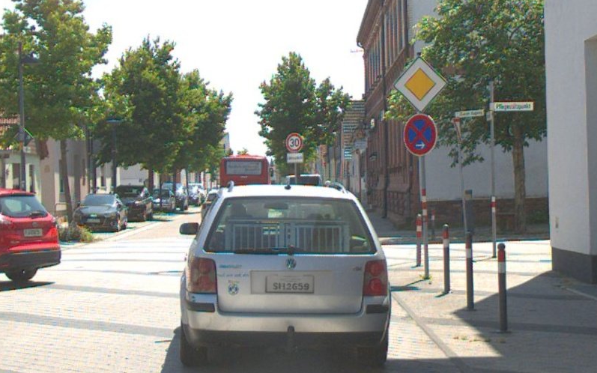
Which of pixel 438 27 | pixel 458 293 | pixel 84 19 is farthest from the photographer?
pixel 84 19

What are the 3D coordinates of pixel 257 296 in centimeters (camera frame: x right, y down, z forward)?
(-31, 78, 896)

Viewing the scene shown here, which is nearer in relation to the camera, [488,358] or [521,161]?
[488,358]

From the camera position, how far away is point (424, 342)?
11.2 metres

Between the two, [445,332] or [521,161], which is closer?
[445,332]

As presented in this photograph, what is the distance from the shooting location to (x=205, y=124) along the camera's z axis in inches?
3060

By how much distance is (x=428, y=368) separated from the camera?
32.2ft

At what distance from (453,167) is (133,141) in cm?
2598

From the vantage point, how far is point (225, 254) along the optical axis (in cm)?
899

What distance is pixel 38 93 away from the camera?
40444 millimetres

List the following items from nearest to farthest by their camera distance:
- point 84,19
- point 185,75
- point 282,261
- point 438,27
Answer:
1. point 282,261
2. point 438,27
3. point 84,19
4. point 185,75

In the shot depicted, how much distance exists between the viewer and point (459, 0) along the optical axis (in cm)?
3354

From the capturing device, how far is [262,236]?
9.32 m

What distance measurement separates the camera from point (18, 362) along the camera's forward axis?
1042cm

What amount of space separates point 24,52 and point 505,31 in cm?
1665

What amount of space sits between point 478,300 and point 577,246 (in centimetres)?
316

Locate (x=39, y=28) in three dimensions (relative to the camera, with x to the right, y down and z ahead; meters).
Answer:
(-8.80, -5.11, 40.94)

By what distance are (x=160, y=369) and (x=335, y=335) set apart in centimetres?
160

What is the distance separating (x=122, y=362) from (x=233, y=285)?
5.45ft

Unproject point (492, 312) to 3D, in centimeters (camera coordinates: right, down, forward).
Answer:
(216, 134, 1350)

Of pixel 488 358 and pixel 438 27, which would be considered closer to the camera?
pixel 488 358

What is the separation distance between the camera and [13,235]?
17788 millimetres

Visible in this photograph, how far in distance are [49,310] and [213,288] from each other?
19.5ft
